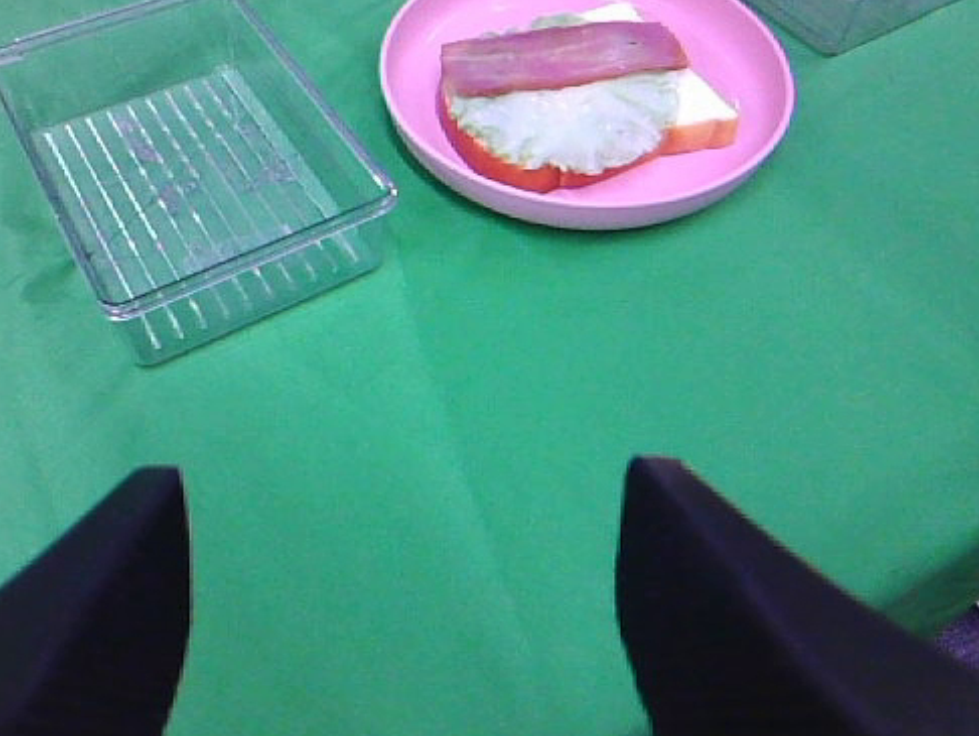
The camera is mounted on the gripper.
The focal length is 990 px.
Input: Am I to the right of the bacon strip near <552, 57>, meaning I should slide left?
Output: no
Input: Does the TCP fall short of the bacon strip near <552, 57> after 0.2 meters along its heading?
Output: yes
